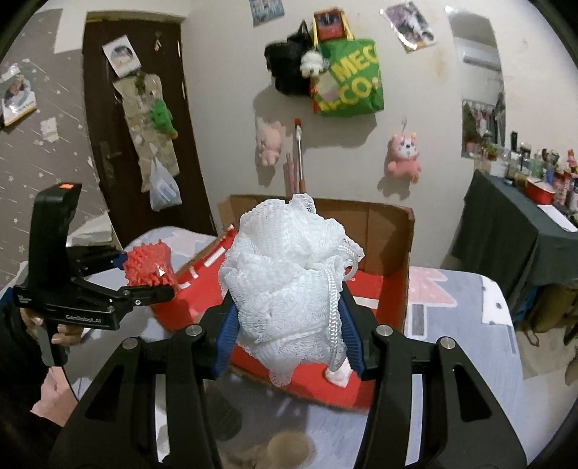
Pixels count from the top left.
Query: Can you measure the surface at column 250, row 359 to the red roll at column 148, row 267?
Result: 18.3cm
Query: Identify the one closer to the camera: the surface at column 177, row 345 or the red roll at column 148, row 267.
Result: The surface at column 177, row 345
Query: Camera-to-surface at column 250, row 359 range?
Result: 26.2cm
